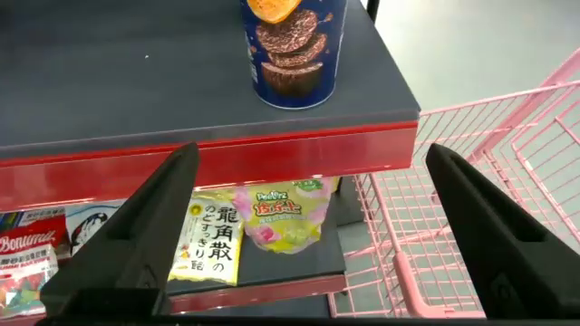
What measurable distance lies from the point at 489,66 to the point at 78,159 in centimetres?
222.9

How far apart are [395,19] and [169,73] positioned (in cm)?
230.5

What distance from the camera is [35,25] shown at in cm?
31.3

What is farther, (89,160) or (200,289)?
(200,289)

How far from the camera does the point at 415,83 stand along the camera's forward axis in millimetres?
1750

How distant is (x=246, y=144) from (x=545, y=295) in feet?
0.57

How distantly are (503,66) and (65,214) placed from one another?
2278 millimetres

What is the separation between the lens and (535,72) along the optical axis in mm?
1790

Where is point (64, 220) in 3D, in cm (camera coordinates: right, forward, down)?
(-43.7, 58.2, 11.1)

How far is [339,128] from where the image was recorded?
0.708 feet

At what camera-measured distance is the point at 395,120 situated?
0.714 feet

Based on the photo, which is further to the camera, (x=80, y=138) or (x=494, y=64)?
(x=494, y=64)

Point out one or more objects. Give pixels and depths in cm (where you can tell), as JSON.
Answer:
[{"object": "blue can", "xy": [294, 45], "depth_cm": 17.8}, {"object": "pink wire cart", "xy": [414, 286]}]

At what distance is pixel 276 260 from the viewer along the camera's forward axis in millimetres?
570

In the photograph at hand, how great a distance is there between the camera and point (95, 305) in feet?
0.20

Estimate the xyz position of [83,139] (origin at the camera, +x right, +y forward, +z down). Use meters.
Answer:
(-0.140, 0.204, -0.017)

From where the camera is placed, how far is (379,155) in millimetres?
228

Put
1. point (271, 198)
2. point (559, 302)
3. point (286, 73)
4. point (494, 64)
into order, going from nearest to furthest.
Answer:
point (559, 302), point (286, 73), point (271, 198), point (494, 64)
